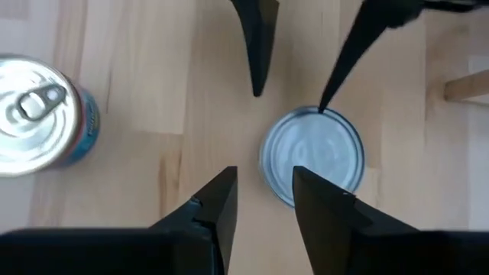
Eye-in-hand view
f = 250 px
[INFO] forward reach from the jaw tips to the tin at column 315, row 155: 4.2 inches.
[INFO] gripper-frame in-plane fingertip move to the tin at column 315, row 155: Right: 2.1 inches and down: 1.4 inches.
